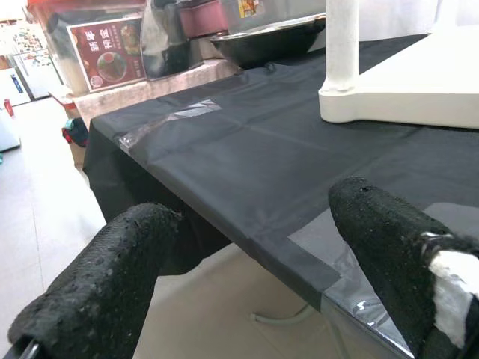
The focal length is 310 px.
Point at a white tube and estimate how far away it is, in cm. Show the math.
Pixel: (341, 11)
Edges: (326, 44), (358, 46)
Span in pixels = √((358 − 326)² + (46 − 44)²) = 32 px
Physical span ≈ 3.6 cm
Distance from the camera = focal length × physical span / span in pixels = 310 × 3.6 / 32 = 34.9 cm
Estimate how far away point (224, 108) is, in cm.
51.4
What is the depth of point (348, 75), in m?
0.368
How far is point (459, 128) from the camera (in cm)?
31.7
